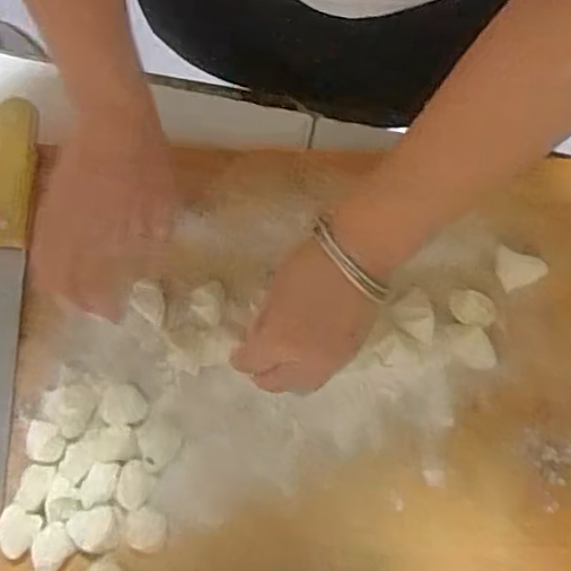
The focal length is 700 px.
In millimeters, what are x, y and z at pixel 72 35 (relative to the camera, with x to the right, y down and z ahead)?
(-124, -147, 405)

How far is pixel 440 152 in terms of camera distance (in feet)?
1.27

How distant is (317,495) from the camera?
500mm

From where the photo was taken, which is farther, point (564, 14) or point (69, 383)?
point (69, 383)

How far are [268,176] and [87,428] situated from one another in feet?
0.71

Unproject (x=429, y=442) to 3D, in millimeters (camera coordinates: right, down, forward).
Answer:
(100, 106, 501)

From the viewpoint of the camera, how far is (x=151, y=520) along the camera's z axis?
50.1cm

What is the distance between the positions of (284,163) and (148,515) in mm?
258

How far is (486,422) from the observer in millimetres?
500

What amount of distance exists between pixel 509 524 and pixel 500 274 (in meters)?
0.17

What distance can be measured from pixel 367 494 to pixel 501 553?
94 millimetres

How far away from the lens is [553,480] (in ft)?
1.61

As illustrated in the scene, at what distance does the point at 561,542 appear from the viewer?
0.48m

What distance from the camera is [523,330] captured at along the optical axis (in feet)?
1.65

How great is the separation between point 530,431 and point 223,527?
0.714 feet

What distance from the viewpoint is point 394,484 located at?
499 mm

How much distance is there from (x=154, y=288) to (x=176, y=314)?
25 millimetres

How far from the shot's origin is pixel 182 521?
50.3 cm

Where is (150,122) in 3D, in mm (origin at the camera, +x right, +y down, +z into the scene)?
(-82, -101, 428)
